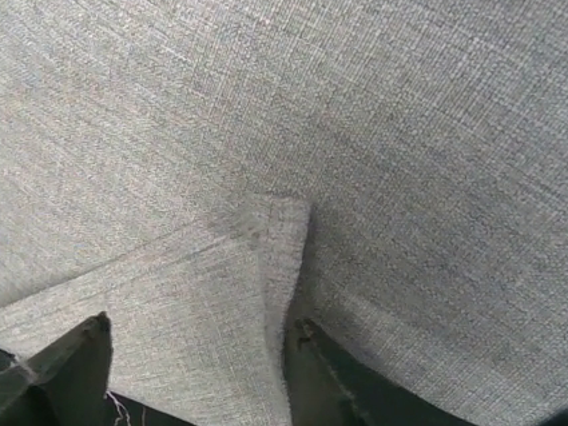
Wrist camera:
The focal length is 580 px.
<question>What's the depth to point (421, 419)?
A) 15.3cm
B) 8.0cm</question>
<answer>B</answer>
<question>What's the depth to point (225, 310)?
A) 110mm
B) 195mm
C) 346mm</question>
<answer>B</answer>
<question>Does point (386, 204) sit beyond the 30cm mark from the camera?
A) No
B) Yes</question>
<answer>A</answer>
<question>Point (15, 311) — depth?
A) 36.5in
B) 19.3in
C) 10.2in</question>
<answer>C</answer>
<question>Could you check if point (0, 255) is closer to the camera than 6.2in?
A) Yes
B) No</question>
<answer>B</answer>
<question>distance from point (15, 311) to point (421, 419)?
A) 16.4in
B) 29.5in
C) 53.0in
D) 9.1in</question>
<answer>D</answer>
